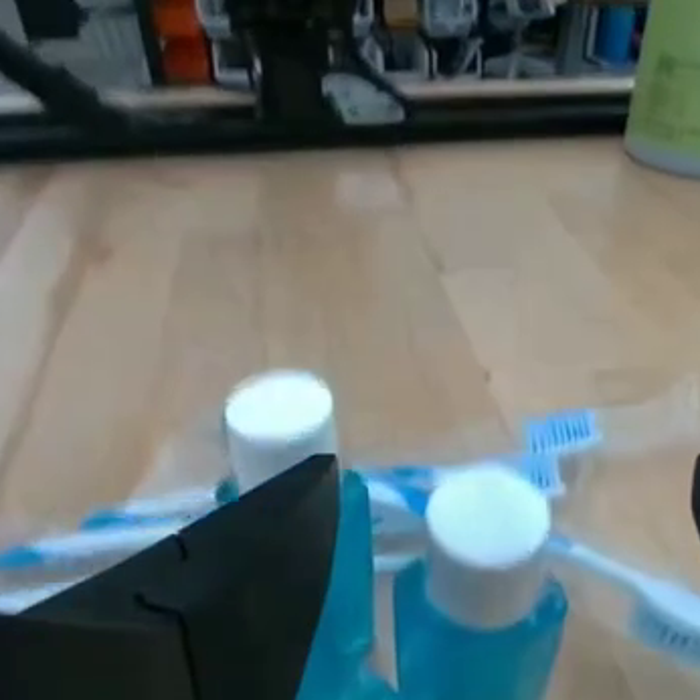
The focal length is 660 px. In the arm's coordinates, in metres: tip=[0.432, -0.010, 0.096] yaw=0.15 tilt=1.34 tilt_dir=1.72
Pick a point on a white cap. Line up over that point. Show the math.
White cap: pixel (486, 508)
Going straight down, the gripper lands at: (511, 525)
Offset right in the picture ~ -0.004 m
Offset up in the picture ~ 0.004 m
Picture right, in the arm's axes = (cos(yaw), sin(yaw)) = (cos(0.15), sin(0.15)) = (0.989, 0.149)
Picture up, in the arm's axes = (-sin(yaw), cos(yaw)) = (-0.149, 0.989)
Move = offset right * picture right + offset up * picture up = -0.004 * (0.989, 0.149) + 0.004 * (-0.149, 0.989) = (-0.005, 0.003) m
New position = tip + move = (0.432, -0.010) + (-0.005, 0.003) = (0.427, -0.007) m
Length of the move = sqrt((-0.005)**2 + 0.003**2) = 0.006 m
Lined up before the move (within 0.02 m)? 0.006 < 0.02, so yes
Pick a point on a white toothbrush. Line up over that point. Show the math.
White toothbrush: pixel (680, 624)
Going straight down, the gripper lands at: (511, 525)
Offset right in the picture ~ 0.050 m
Offset up in the picture ~ 0.025 m (as if seen from straight overhead; perspective puts the point's pixel below the landing spot)
Picture right, in the arm's axes = (cos(yaw), sin(yaw)) = (cos(0.15), sin(0.15)) = (0.989, 0.149)
Picture up, in the arm's axes = (-sin(yaw), cos(yaw)) = (-0.149, 0.989)
Move = offset right * picture right + offset up * picture up = 0.050 * (0.989, 0.149) + 0.025 * (-0.149, 0.989) = (0.046, 0.032) m
New position = tip + move = (0.432, -0.010) + (0.046, 0.032) = (0.478, 0.022) m
Length of the move = sqrt(0.046**2 + 0.032**2) = 0.056 m
Lined up before the move (within 0.02 m)? 0.056 >= 0.02, so no
